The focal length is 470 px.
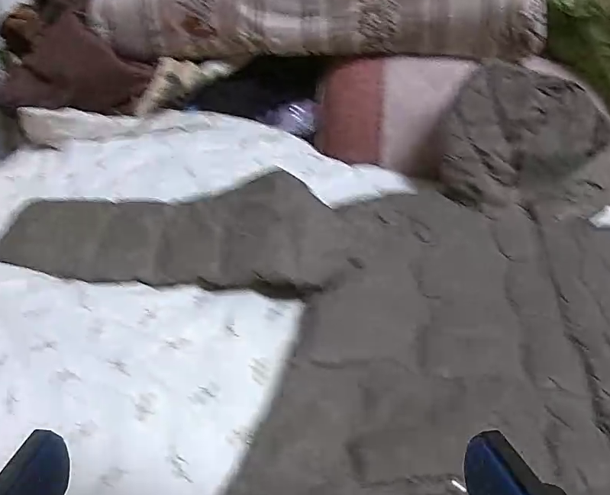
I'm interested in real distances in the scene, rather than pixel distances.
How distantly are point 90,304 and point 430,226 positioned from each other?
381 mm

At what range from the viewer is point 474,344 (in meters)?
0.375

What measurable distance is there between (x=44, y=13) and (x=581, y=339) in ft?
3.450

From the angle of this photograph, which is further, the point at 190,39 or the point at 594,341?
the point at 190,39

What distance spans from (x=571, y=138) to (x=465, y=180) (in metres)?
0.220

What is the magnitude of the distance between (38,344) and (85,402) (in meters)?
0.094

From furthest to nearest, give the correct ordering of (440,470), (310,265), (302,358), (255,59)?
(255,59) → (310,265) → (302,358) → (440,470)

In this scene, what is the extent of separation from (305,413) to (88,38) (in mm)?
716

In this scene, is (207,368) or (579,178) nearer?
(207,368)

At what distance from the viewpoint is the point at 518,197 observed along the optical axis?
0.591 metres

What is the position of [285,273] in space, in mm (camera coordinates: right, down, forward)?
(-17, 23, 424)

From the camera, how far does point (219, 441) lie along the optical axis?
1.026 feet

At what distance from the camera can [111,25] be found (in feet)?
2.346

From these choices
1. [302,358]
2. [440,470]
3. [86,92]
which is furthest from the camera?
[86,92]

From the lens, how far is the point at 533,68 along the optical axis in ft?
2.317

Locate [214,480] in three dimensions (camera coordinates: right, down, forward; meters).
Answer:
(-0.060, 0.156, 0.286)

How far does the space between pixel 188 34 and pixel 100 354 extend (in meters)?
0.572

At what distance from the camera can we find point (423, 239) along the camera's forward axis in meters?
0.514

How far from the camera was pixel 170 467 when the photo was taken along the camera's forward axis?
288 mm

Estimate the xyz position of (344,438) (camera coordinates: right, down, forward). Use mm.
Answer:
(28, 127, 297)

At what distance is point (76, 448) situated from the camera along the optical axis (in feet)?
0.942

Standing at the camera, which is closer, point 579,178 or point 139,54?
point 579,178

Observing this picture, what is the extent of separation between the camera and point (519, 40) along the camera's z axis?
2.135ft
